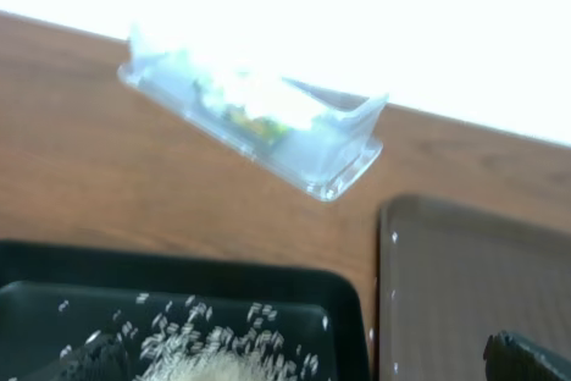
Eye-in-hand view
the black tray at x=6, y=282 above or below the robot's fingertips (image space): Above.
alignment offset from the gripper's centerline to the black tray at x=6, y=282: 8.4 inches to the left, then 3.7 inches down.
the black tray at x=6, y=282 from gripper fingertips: 11.1 inches.
